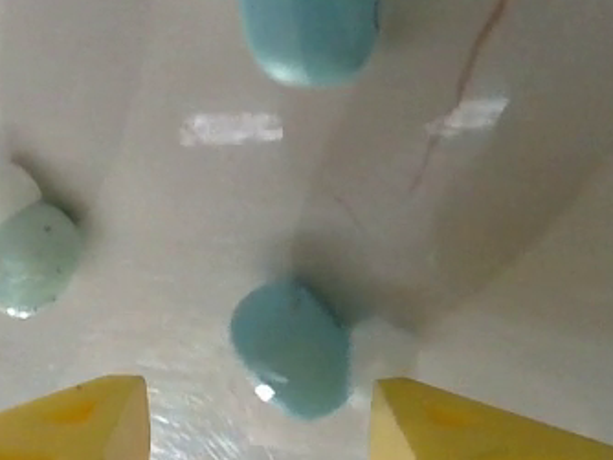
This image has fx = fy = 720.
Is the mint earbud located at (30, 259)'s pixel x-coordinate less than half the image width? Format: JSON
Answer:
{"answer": "yes"}
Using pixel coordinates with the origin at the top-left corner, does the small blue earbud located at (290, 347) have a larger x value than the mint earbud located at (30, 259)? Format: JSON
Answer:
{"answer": "yes"}
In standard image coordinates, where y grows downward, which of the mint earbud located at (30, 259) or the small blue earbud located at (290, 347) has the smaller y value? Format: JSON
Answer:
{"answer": "the mint earbud"}
